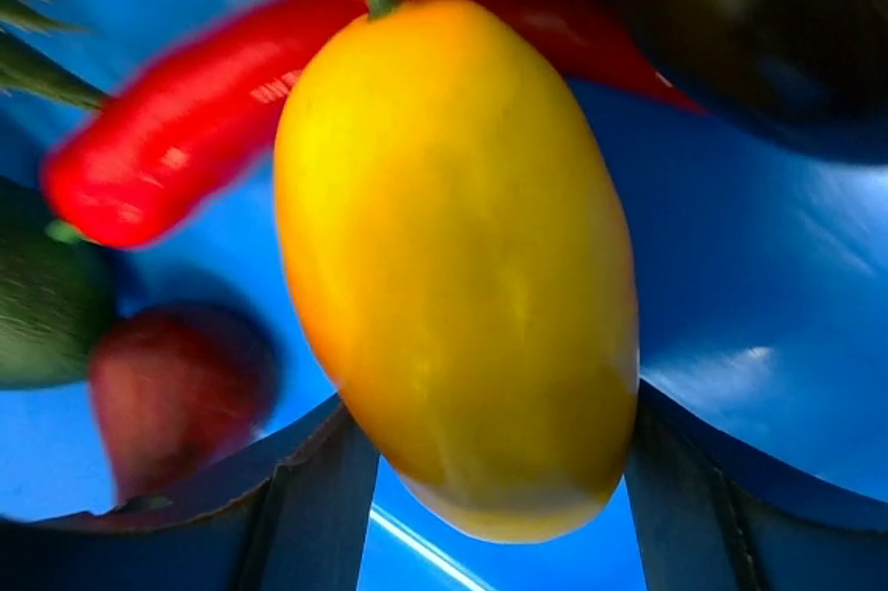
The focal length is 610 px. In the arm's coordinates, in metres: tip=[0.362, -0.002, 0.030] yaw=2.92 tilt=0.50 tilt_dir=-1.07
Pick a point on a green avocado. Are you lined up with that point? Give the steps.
Green avocado: at (56, 286)
Going straight down, the gripper lands at: (498, 391)
Error right in the picture ≈ -0.127 m
Error up in the picture ≈ 0.014 m
Picture right, in the arm's axes = (cos(yaw), sin(yaw)) = (cos(2.92), sin(2.92)) = (-0.976, 0.220)
Picture up, in the arm's axes = (-sin(yaw), cos(yaw)) = (-0.220, -0.976)
Move = error right × picture right + error up × picture up = -0.127 × (-0.976, 0.220) + 0.014 × (-0.220, -0.976) = (0.121, -0.042) m
Target = tip + move = (0.362, -0.002) + (0.121, -0.042) = (0.483, -0.044) m
Distance to move = √(0.121² + (-0.042)²) = 0.128 m
Lined up (within 0.02 m)? 0.128 ≥ 0.02, so no
